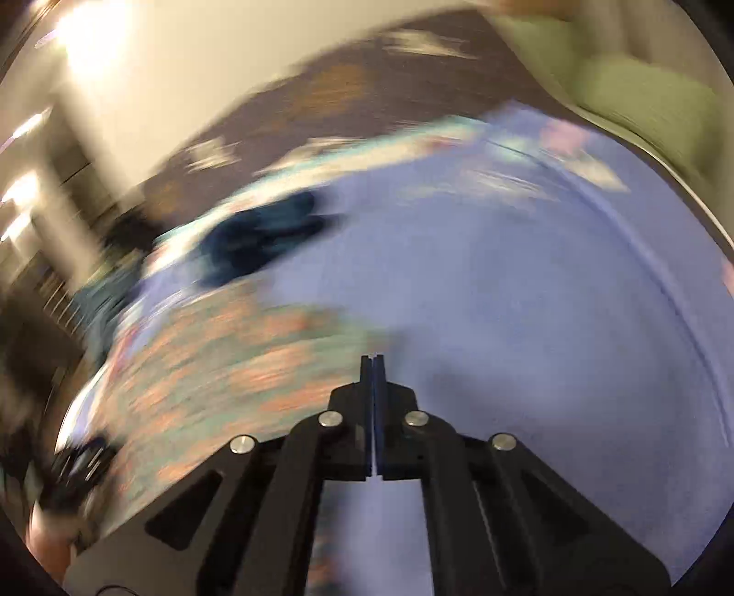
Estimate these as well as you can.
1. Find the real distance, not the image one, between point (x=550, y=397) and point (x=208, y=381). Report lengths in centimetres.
23.8 cm
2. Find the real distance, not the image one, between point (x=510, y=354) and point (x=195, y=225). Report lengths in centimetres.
104.5 cm
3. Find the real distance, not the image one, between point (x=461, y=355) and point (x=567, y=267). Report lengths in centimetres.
9.9 cm
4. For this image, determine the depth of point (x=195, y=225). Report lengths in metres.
Looks like 0.862 m.
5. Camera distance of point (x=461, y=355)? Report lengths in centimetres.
14.2 cm or so.
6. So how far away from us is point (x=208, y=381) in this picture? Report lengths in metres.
Estimated at 0.199 m.
